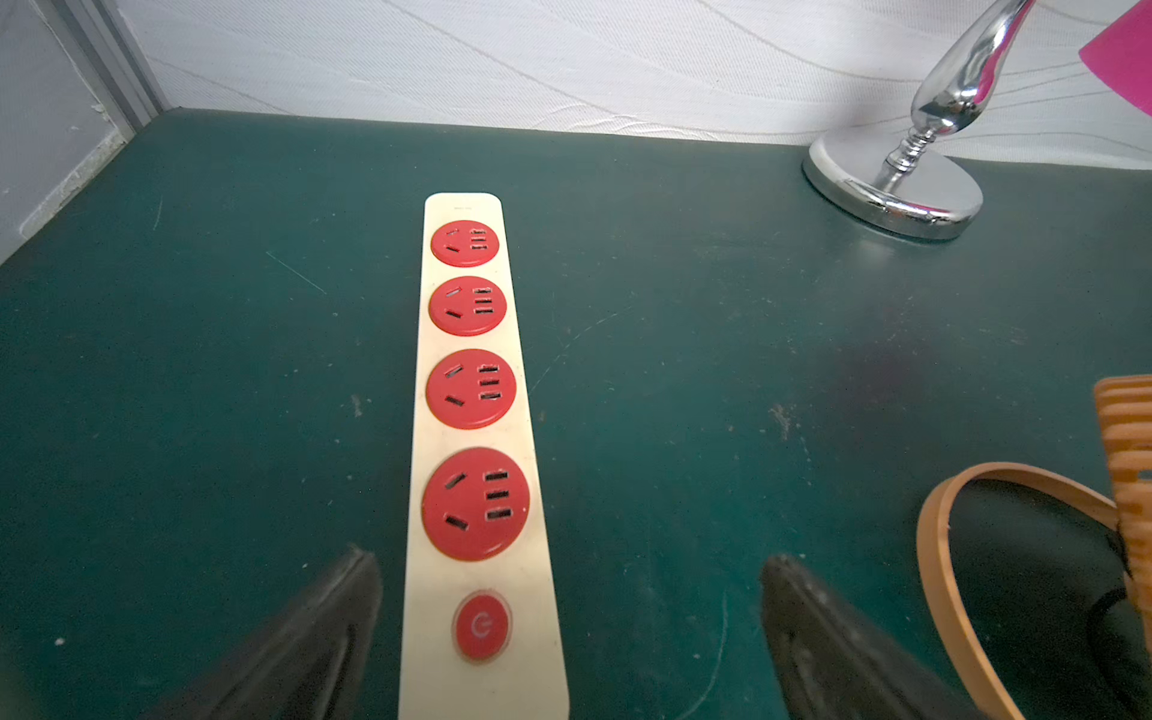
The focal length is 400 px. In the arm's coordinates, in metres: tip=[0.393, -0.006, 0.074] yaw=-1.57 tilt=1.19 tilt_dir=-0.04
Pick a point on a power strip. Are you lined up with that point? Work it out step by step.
Power strip: at (482, 656)
Where the gripper would land if it went straight down: (559, 605)
Gap right in the image ≈ -0.020 m
Gap up in the image ≈ -0.012 m
Image right, in the arm's axes = (cos(yaw), sin(yaw)) = (cos(-1.57), sin(-1.57)) = (0.001, -1.000)
Image up, in the arm's axes = (-sin(yaw), cos(yaw)) = (1.000, 0.001)
Move = gap right × image right + gap up × image up = -0.020 × (0.001, -1.000) + (-0.012) × (1.000, 0.001) = (-0.012, 0.020) m
Goal = tip + move = (0.393, -0.006) + (-0.012, 0.020) = (0.381, 0.014) m
Length of the move = √((-0.012)² + 0.020²) = 0.023 m
Lined up (within 0.02 m)? 0.023 ≥ 0.02, so no
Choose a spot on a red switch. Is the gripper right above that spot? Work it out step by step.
Red switch: at (482, 621)
Where the gripper would land if it went straight down: (559, 605)
Gap right in the image ≈ -0.021 m
Gap up in the image ≈ -0.004 m
Image right, in the arm's axes = (cos(yaw), sin(yaw)) = (cos(-1.57), sin(-1.57)) = (0.001, -1.000)
Image up, in the arm's axes = (-sin(yaw), cos(yaw)) = (1.000, 0.001)
Move = gap right × image right + gap up × image up = -0.021 × (0.001, -1.000) + (-0.004) × (1.000, 0.001) = (-0.004, 0.021) m
Goal = tip + move = (0.393, -0.006) + (-0.004, 0.021) = (0.389, 0.015) m
Length of the move = √((-0.004)² + 0.021²) = 0.021 m
Lined up (within 0.02 m)? 0.021 ≥ 0.02, so no
